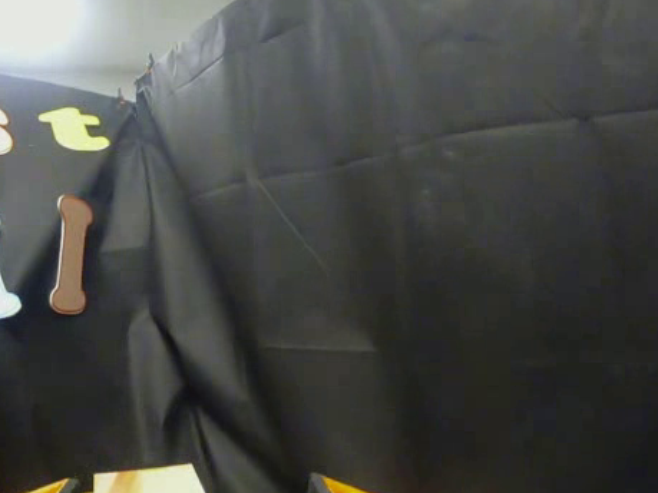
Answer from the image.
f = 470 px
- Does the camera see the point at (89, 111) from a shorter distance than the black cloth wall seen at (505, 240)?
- No
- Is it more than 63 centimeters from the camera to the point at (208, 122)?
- Yes
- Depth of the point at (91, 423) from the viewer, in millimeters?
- It's roughly 919 millimeters from the lens.
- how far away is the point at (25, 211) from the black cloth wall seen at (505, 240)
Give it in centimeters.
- Roughly 97.4 centimeters in a straight line.
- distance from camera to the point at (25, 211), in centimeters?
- 88.2 centimeters from the camera.
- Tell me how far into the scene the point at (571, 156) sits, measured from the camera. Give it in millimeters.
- 574 millimeters.
